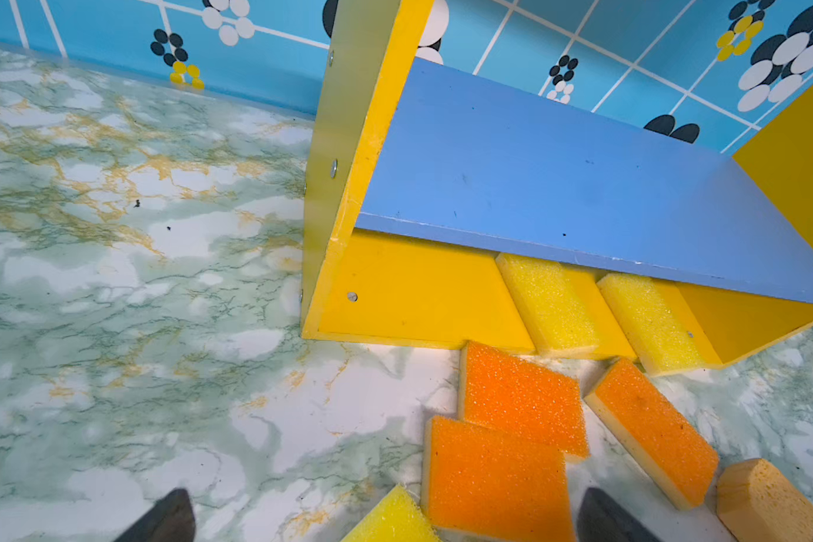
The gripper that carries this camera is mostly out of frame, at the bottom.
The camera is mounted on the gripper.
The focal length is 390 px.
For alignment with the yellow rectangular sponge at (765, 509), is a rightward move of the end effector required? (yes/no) Yes
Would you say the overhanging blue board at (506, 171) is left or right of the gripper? Right
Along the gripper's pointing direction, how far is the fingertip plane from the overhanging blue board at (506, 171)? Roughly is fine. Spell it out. Twenty-five centimetres
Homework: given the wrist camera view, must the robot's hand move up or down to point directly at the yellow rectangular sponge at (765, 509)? Down
